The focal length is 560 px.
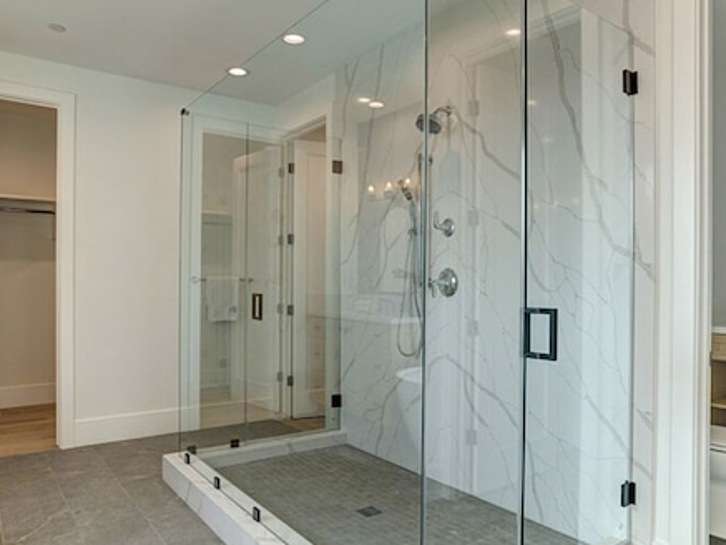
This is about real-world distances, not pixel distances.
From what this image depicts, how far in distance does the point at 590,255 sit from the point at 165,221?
324 cm

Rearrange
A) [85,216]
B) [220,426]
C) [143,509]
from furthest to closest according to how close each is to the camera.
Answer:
[85,216] → [220,426] → [143,509]

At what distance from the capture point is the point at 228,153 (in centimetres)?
371

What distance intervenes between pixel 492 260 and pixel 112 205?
9.79 ft

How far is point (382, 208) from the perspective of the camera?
294cm

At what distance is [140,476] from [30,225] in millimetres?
3211

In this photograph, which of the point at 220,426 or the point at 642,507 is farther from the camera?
the point at 220,426

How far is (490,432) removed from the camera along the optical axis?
97.4 inches

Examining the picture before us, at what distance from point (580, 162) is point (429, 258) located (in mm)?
760

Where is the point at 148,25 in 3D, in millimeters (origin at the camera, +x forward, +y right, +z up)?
(3353, -1236, 1428)

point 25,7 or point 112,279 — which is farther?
point 112,279

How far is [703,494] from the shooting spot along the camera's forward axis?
6.42ft

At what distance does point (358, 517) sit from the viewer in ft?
7.94

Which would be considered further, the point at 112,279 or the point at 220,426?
the point at 112,279

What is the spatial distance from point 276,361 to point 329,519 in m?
1.32

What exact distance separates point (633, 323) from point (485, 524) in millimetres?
996

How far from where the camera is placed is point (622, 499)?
216 centimetres

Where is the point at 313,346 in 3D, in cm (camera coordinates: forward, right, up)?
(341, -30, -45)

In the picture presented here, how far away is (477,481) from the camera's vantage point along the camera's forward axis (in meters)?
2.45

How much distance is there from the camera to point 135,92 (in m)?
4.27

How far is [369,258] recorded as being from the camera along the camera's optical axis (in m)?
3.05

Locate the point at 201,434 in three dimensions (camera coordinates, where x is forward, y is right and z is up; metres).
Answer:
(3.42, -0.96, -0.97)

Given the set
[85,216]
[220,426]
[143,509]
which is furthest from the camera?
[85,216]
